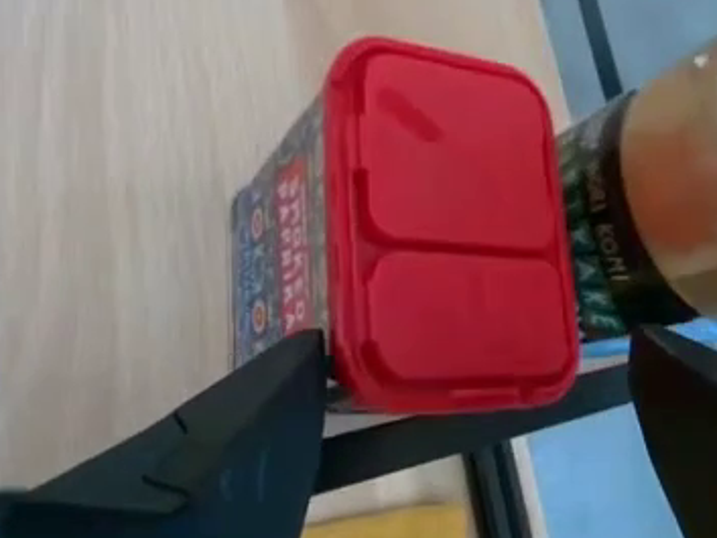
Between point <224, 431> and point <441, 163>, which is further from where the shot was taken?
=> From the camera's viewpoint, the farther of point <441, 163> and point <224, 431> is point <441, 163>.
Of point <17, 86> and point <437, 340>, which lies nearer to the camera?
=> Of point <17, 86> and point <437, 340>, the shallower in depth is point <437, 340>.
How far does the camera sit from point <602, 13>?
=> Point <602, 13> has a depth from the camera of 1.651 m.
